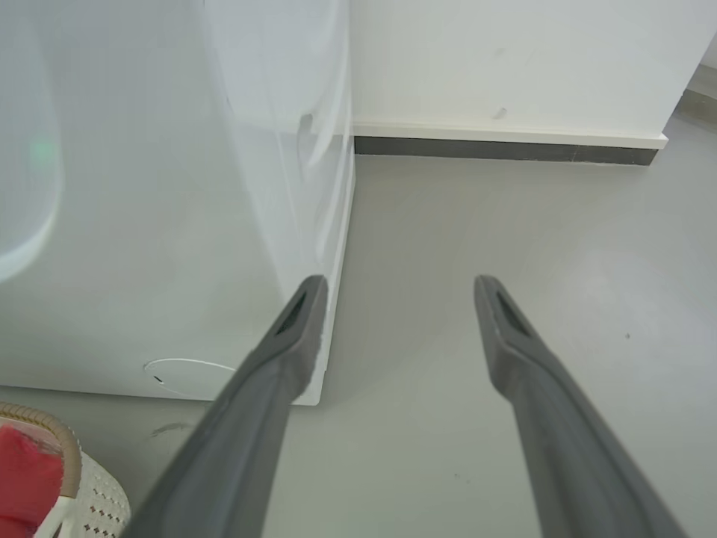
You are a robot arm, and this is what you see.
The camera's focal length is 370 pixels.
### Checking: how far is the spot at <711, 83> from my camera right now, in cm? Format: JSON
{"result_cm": 97.9}

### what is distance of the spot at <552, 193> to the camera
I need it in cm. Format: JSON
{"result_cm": 73.6}

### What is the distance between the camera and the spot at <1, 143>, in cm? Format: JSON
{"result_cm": 21.7}

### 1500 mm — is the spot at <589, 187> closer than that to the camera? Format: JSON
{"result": true}

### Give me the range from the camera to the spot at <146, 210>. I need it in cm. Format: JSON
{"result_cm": 22.0}

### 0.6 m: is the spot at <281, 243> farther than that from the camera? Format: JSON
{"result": false}

